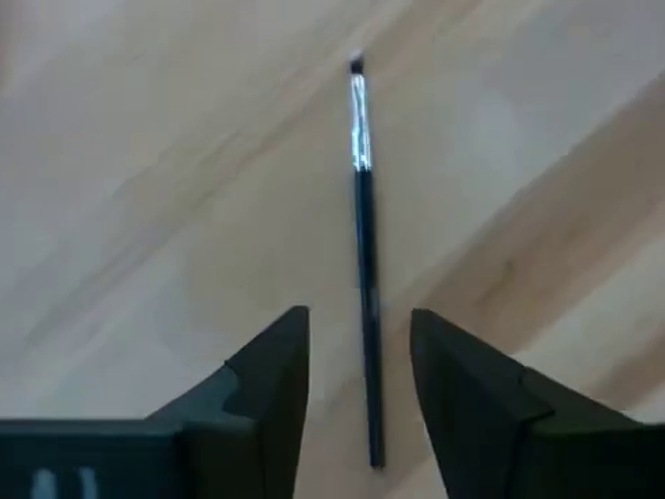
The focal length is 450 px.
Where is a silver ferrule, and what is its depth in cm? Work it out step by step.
Pixel: (362, 158)
Edges: (355, 74), (363, 169)
Size in the image = sqrt((363 - 355)^2 + (169 - 74)^2) = 95 px
True size: about 3.1 cm
Distance from the camera = focal length * true size / size in the image = 450 * 3.1 / 95 = 14.7 cm
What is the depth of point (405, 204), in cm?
15.0
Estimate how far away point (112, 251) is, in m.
0.15
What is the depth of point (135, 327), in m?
0.15
